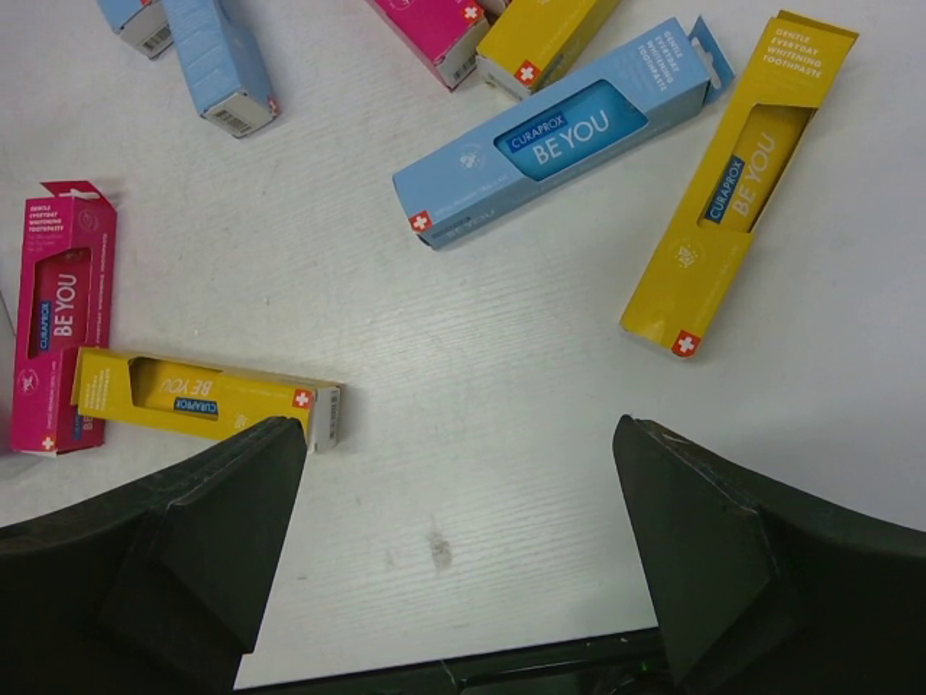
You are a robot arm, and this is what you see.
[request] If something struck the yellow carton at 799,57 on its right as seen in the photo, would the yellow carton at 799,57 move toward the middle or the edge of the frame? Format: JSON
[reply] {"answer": "the middle"}
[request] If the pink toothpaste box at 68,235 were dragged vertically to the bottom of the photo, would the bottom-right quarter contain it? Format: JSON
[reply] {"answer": "no"}
